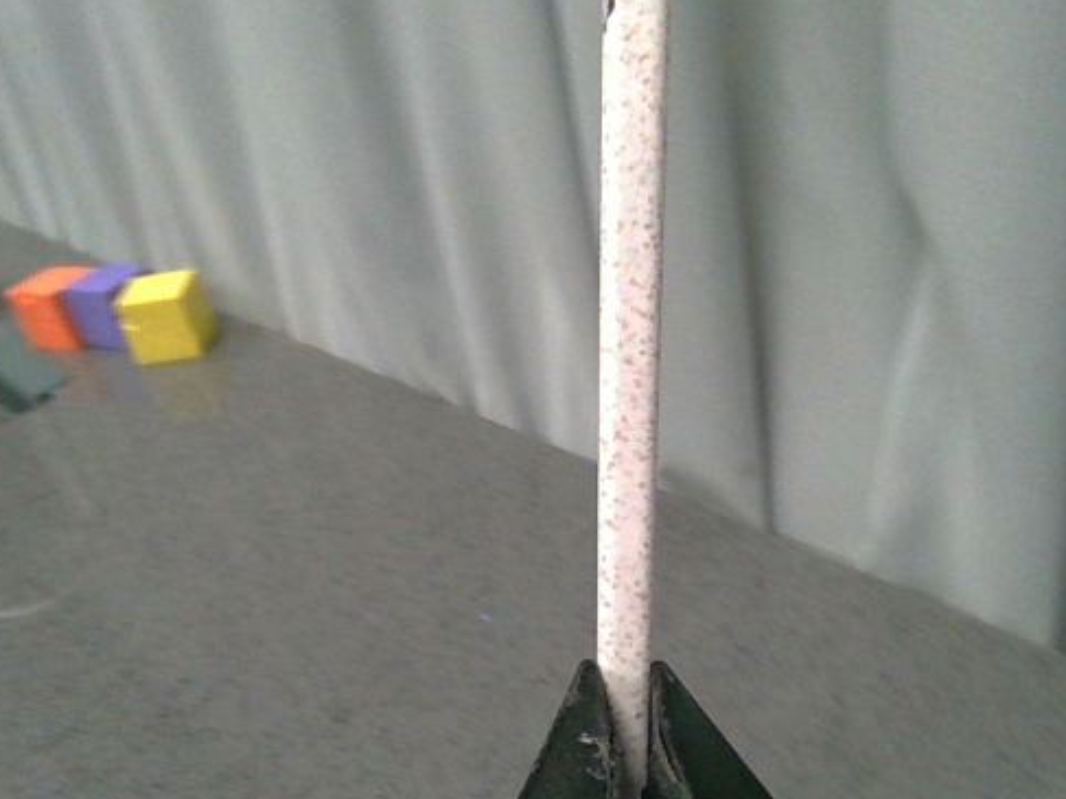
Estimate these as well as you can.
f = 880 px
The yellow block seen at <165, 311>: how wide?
Just about 8.2 cm.
